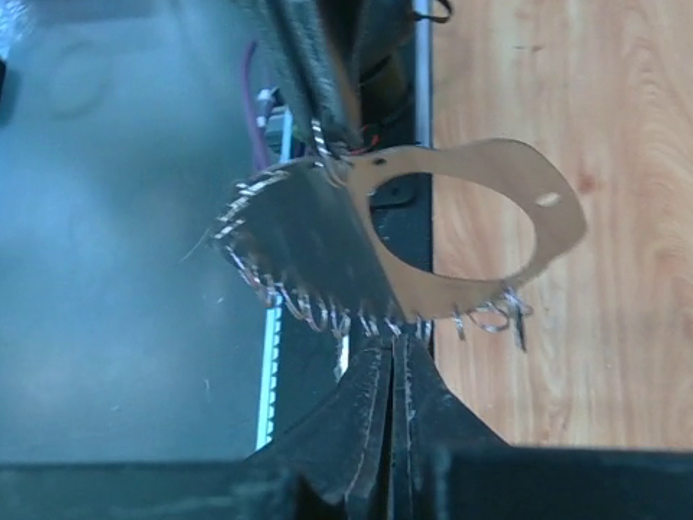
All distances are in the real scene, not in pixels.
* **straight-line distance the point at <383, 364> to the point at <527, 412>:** 31.4 cm
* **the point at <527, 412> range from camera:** 40.5 cm
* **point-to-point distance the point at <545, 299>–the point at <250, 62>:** 35.1 cm
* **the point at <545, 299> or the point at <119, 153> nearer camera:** The point at <545, 299>
